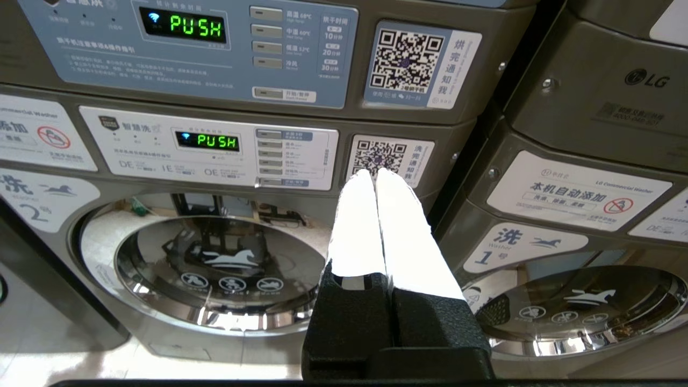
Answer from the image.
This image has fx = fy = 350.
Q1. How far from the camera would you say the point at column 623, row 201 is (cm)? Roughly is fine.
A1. 46 centimetres

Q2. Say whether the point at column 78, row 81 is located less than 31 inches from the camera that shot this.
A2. yes

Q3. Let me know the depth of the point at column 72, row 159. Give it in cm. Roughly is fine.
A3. 44 centimetres

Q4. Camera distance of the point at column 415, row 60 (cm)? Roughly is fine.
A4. 35 centimetres

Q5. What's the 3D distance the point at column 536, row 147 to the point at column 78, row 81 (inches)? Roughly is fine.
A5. 20 inches

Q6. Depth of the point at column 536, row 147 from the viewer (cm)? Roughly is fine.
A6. 42 centimetres

